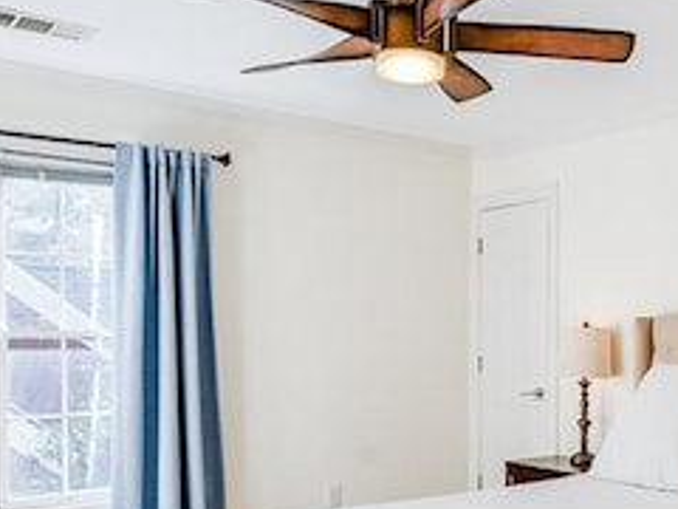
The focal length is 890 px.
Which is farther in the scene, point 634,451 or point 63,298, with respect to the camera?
point 63,298

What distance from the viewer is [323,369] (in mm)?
4889

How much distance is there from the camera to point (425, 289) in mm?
5279

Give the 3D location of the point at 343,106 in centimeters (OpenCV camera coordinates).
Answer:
(5, -72, 456)

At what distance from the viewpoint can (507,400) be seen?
16.8 feet

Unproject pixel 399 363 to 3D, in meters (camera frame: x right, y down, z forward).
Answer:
(0.37, 0.64, 5.15)

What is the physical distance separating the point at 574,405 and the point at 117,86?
2.76m

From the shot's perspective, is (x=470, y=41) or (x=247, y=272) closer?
(x=470, y=41)

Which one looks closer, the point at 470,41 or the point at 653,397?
the point at 470,41

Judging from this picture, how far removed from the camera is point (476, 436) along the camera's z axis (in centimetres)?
533

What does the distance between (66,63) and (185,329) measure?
4.04 feet

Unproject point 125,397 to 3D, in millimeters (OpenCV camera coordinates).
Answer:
(-923, 653, 4143)

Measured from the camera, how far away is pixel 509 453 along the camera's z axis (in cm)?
509

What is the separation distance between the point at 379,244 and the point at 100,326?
158 cm

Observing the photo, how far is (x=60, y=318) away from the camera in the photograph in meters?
4.31

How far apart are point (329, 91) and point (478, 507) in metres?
2.15

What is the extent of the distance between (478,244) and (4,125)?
2.64 metres

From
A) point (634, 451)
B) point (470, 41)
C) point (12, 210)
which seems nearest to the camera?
point (470, 41)

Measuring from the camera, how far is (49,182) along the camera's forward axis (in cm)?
430

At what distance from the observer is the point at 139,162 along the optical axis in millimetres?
4290

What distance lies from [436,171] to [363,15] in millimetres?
2844

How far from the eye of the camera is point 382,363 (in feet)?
16.7

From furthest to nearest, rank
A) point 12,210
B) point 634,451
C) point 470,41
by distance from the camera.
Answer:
point 12,210
point 634,451
point 470,41
